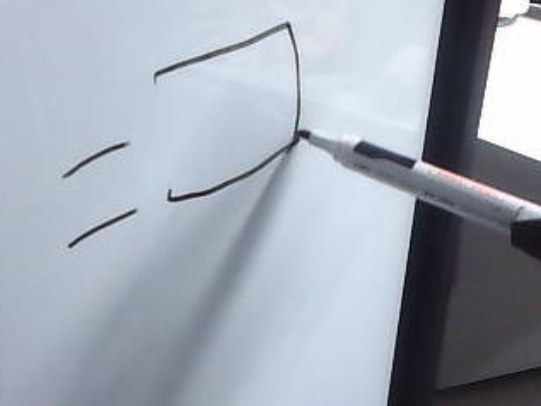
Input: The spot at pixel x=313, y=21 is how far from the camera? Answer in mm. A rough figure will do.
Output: 340
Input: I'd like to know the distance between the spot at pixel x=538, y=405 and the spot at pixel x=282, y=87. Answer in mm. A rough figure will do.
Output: 1484
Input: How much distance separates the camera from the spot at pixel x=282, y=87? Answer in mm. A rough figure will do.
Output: 339
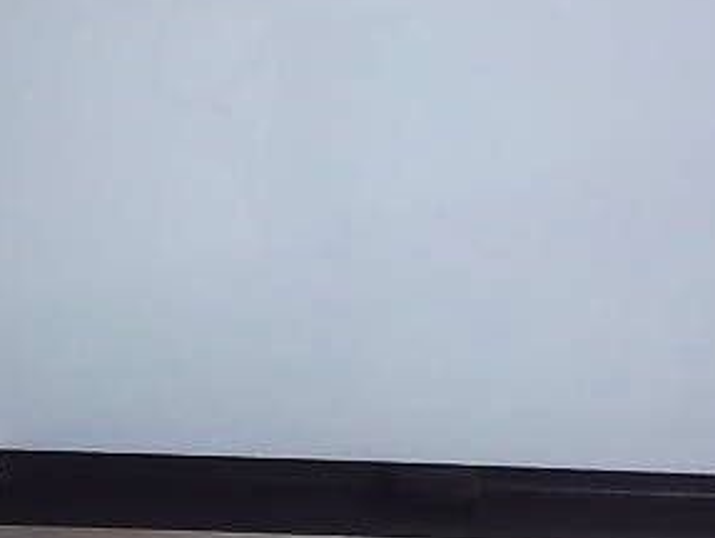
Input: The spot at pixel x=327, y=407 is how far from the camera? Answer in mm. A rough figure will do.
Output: 442
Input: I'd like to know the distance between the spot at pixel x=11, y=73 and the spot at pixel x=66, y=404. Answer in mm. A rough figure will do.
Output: 137
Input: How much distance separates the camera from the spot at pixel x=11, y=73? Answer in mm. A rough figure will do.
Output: 365
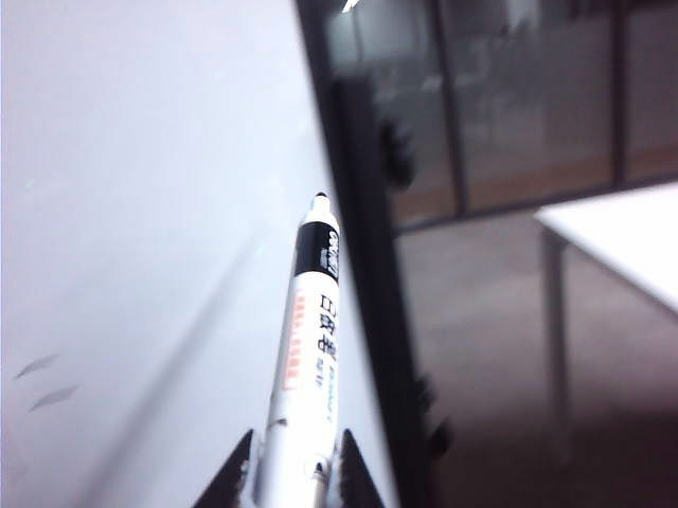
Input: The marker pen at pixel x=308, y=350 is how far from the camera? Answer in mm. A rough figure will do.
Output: 112
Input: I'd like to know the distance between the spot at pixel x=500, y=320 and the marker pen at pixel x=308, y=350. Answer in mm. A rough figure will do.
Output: 2159
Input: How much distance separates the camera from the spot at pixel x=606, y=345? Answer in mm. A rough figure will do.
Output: 1844
